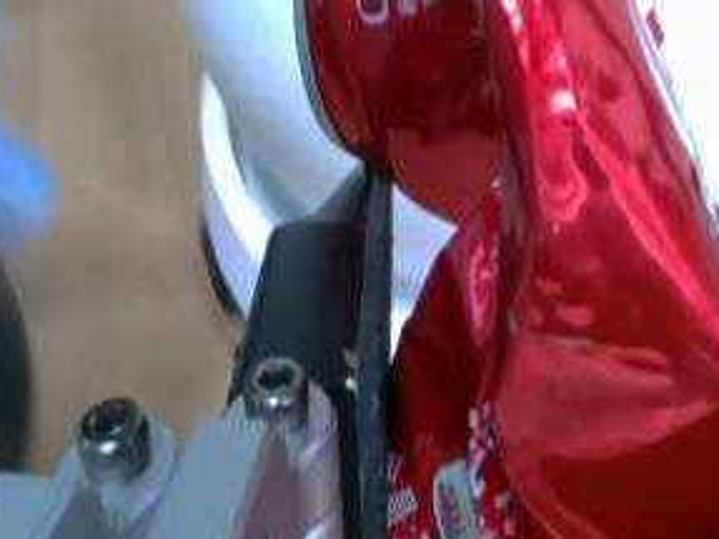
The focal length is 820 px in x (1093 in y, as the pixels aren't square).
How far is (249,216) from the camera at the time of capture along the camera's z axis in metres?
0.43

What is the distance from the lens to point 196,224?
1.936ft

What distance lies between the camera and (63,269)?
0.56 meters

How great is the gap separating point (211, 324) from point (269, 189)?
130 mm

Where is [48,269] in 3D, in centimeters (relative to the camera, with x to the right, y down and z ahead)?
(-20.8, -0.1, 56.5)

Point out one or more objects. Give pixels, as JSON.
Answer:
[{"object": "red wrapper", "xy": [527, 251]}]

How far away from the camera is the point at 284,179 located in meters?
0.40

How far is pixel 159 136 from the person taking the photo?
648 millimetres

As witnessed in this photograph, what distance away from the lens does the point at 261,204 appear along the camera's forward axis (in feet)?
1.42

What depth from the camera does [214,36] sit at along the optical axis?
14.48 inches

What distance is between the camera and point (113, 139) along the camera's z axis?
648mm

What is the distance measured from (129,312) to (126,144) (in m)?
0.14

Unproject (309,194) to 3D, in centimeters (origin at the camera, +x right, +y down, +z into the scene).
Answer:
(-2.3, -2.8, 39.8)
